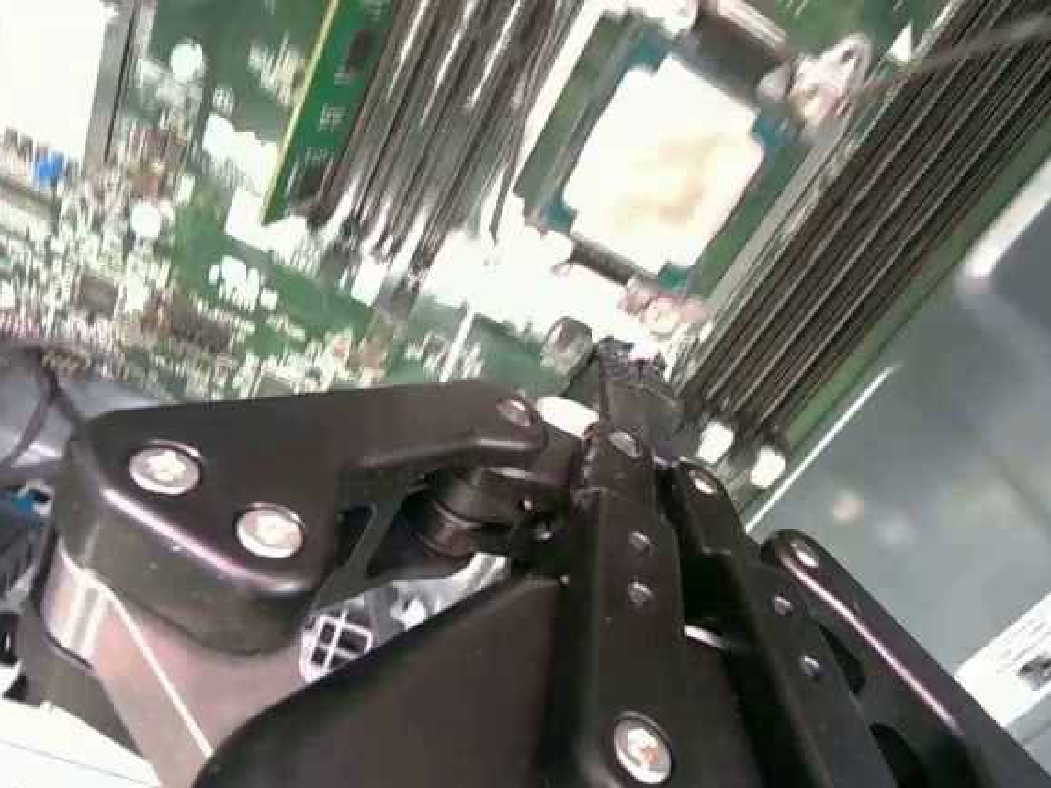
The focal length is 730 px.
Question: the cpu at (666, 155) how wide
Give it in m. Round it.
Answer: About 0.04 metres

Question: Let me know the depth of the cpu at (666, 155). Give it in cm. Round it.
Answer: About 19 centimetres

